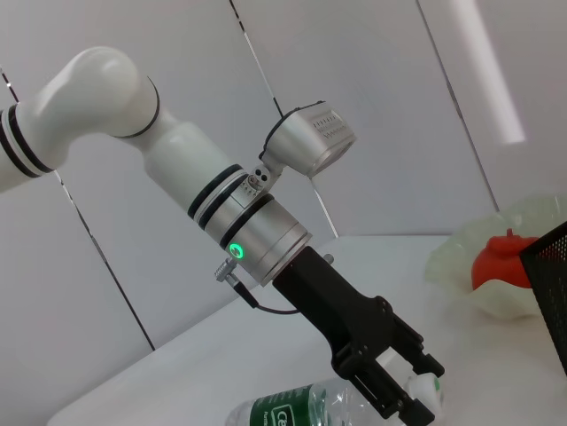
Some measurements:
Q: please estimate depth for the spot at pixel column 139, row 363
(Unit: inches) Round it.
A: 34
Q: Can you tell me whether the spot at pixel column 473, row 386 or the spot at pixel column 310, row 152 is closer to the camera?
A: spot at pixel column 310, row 152
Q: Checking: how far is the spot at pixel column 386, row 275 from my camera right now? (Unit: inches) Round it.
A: 30
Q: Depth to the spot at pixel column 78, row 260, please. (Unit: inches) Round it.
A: 34
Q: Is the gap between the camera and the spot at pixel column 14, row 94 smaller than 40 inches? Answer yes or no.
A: yes
